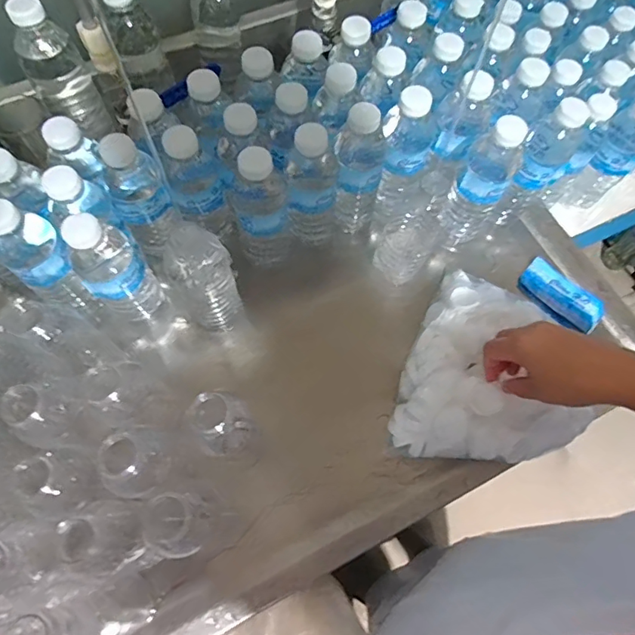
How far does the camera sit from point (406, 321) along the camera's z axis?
641 millimetres

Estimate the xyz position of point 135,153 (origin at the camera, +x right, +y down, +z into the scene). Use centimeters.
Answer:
(-17.6, -15.8, 46.0)

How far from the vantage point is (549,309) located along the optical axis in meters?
0.575

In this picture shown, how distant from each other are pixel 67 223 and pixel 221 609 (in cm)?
37.7

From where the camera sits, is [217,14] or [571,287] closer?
[217,14]

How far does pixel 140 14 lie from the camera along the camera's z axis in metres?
0.494

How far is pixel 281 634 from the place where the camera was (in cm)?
65.6

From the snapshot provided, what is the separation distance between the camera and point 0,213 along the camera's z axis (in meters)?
0.412

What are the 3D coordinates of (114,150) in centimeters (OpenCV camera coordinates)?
(-19.0, -15.6, 44.6)

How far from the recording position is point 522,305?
52.7 cm

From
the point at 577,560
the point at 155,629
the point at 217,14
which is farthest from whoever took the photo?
the point at 217,14

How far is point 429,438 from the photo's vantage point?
1.583 feet

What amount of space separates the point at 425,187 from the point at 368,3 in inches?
11.64

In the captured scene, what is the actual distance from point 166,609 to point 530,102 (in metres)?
0.660

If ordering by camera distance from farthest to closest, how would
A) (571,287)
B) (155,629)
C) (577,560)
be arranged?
(571,287) → (155,629) → (577,560)

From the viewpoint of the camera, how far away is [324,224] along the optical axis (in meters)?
0.586

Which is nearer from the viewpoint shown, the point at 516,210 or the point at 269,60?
the point at 269,60

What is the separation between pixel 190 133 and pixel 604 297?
0.507m

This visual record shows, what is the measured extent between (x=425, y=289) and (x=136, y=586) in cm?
46.3

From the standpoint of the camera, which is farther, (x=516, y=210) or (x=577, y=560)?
(x=516, y=210)

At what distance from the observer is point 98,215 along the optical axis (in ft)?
1.596

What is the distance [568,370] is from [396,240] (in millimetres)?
248

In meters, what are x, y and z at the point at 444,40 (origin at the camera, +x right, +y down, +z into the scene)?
(0.134, -0.291, 0.502)
